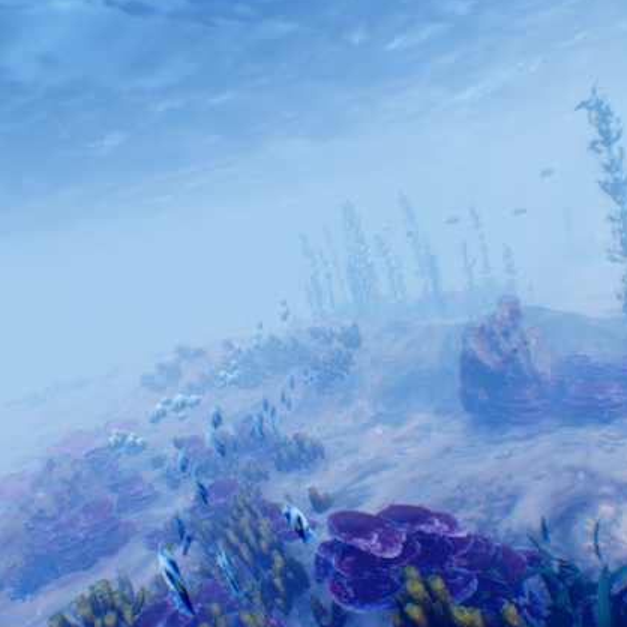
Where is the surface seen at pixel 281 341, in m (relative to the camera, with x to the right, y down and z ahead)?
(-1.57, 1.42, 22.60)

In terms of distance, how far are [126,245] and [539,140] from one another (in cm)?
5722

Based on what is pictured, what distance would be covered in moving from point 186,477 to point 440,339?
9.54m

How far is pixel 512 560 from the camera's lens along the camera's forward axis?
532 centimetres

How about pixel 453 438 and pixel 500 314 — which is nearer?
pixel 453 438

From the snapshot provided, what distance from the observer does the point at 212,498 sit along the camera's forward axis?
10.0 metres

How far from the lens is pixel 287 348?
20.8 meters

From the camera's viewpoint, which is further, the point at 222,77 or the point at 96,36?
the point at 222,77

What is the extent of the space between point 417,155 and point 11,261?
43.7 metres

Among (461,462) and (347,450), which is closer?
(461,462)

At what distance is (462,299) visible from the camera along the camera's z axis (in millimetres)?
33337

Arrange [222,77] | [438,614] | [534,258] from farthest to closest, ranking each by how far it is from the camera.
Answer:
[534,258], [222,77], [438,614]

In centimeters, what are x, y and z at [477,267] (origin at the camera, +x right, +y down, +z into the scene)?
(1691, -437, 5201)

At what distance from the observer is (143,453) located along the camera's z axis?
16767mm

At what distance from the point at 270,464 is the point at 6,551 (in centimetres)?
669

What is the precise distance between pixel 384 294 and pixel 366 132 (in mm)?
17029

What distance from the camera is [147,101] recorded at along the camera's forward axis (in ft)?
65.2

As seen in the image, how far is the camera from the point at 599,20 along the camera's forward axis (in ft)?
87.2

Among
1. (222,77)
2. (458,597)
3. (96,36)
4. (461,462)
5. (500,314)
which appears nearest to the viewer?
(458,597)

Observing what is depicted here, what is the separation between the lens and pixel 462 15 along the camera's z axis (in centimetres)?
2091

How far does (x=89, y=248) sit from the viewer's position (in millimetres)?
54406

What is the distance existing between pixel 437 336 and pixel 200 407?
10.9m

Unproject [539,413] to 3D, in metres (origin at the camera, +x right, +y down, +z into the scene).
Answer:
(5.47, 2.49, 11.80)
